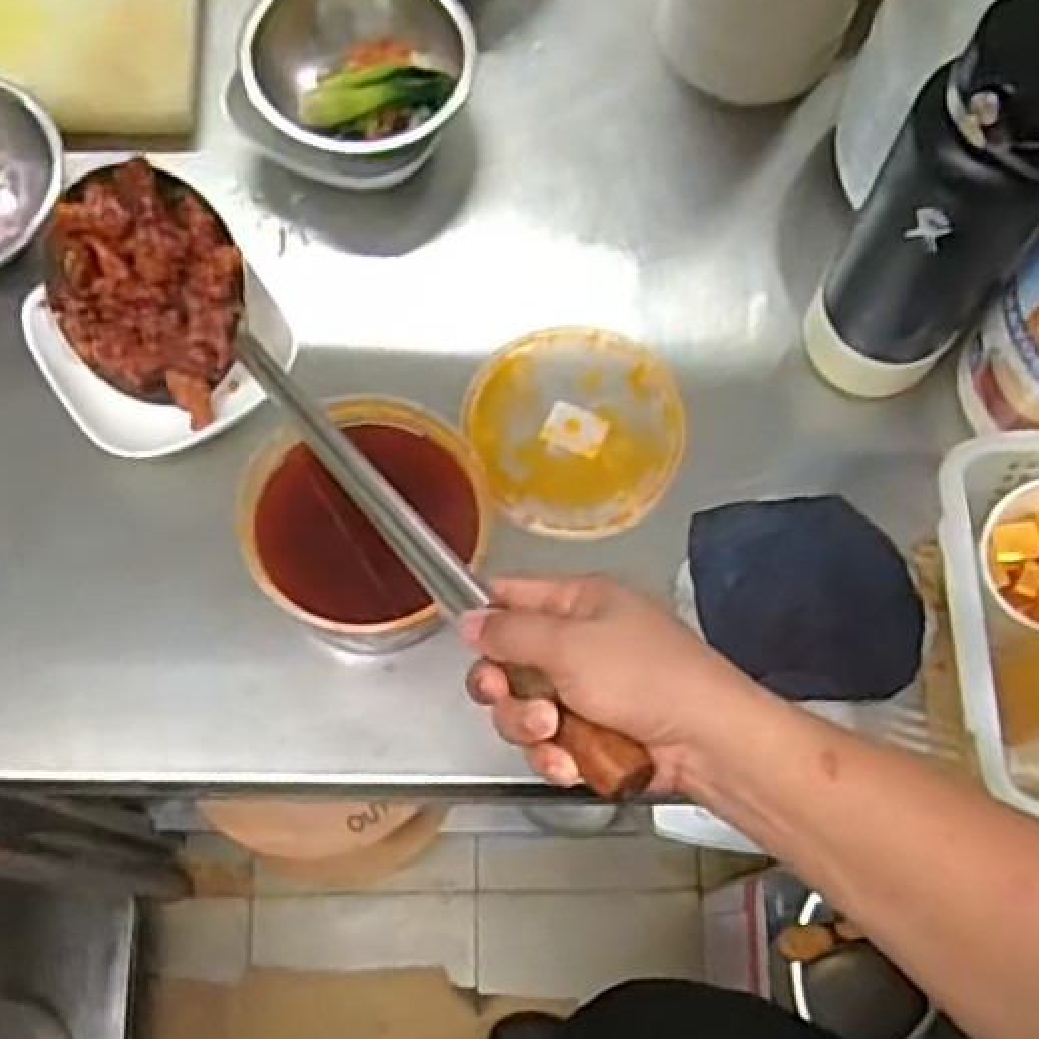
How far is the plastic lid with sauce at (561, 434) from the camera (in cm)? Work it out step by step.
Edges: (462, 429), (687, 429)
Physical size ≈ 14.5 cm
Size in pixels = 687 - 462 = 225 px
Focal length ≈ 1130 px
Depth = focal length * physical size / size in pixels = 1130 * 14.5 / 225 = 72.8 cm
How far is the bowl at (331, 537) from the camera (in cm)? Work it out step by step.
Edges: (365, 396), (366, 655)
Physical size ≈ 15.7 cm
Size in pixels = sqrt((366 - 365)^2 + (655 - 396)^2) = 259 px
Depth = focal length * physical size / size in pixels = 1130 * 15.7 / 259 = 68.5 cm
